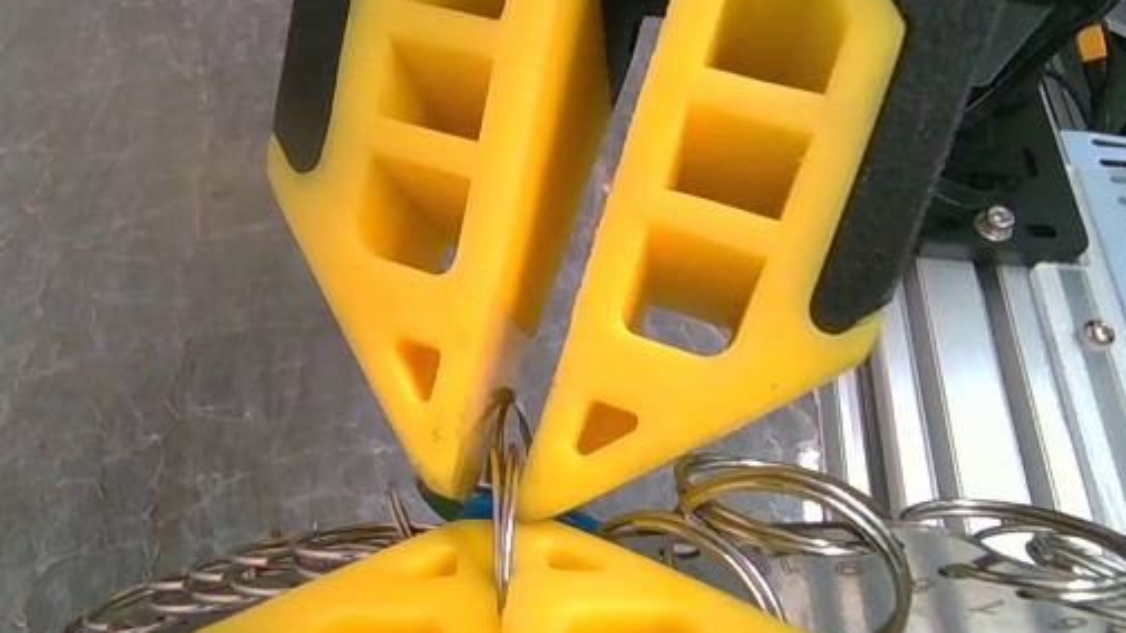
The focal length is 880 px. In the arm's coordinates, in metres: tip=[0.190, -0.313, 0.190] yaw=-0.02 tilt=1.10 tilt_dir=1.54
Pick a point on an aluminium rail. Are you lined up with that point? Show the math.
Aluminium rail: at (1102, 346)
Going straight down, the gripper lands at: (499, 560)
Error right in the picture ≈ 0.214 m
Error up in the picture ≈ 0.126 m
Picture right, in the arm's axes = (cos(yaw), sin(yaw)) = (cos(-0.02), sin(-0.02)) = (1.000, -0.020)
Picture up, in the arm's axes = (-sin(yaw), cos(yaw)) = (0.020, 1.000)
Move = error right × picture right + error up × picture up = 0.214 × (1.000, -0.020) + 0.126 × (0.020, 1.000) = (0.217, 0.122) m
Goal = tip + move = (0.190, -0.313) + (0.217, 0.122) = (0.407, -0.191) m
Distance to move = √(0.217² + 0.122²) = 0.249 m
Lined up (within 0.02 m)? 0.249 ≥ 0.02, so no
